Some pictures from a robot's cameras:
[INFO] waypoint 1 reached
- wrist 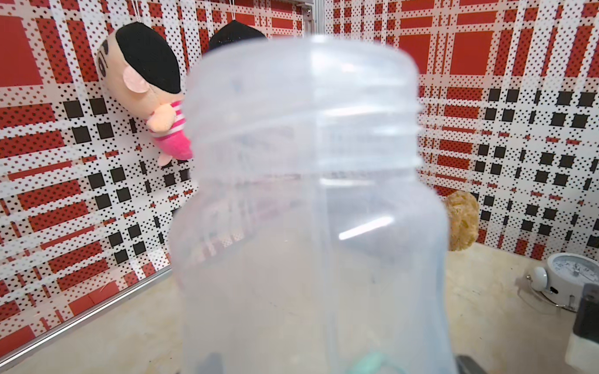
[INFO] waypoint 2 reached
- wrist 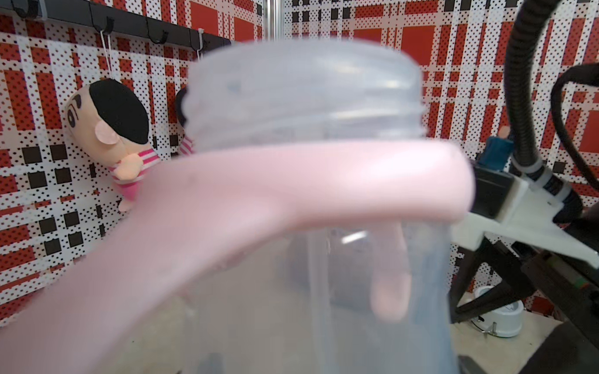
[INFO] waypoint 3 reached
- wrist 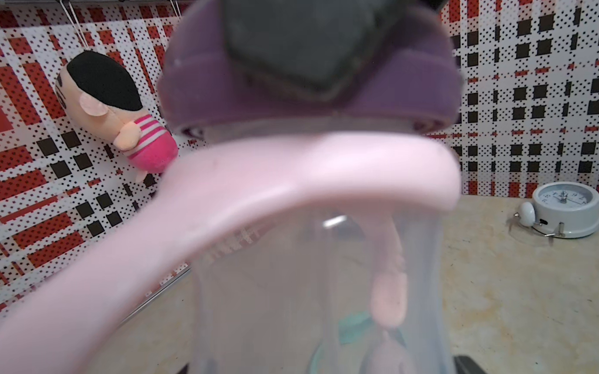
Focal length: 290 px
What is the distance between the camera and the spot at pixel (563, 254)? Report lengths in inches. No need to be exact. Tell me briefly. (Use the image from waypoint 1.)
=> Approximately 17 in.
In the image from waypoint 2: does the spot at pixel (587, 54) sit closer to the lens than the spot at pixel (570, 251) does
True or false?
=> false
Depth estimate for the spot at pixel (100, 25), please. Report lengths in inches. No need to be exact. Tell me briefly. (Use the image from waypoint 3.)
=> Close to 20 in.
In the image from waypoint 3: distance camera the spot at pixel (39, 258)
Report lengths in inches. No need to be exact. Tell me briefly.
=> Roughly 19 in.
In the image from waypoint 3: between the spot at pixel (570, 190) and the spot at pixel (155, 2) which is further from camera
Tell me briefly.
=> The spot at pixel (155, 2) is the more distant one.
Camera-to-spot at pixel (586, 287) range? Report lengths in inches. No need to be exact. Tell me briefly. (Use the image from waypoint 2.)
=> It's 5 in away.
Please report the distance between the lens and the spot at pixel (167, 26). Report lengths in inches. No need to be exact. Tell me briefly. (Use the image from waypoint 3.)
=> 23 in.
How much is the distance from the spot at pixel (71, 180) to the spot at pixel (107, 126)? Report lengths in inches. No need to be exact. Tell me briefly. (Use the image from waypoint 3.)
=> My estimate is 5 in.
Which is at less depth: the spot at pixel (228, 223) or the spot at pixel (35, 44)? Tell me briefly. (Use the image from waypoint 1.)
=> The spot at pixel (228, 223), it seems.
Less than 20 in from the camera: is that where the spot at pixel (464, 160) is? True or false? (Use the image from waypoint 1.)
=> false
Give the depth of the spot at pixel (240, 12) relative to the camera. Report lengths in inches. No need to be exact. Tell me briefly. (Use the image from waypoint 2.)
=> Maybe 28 in.
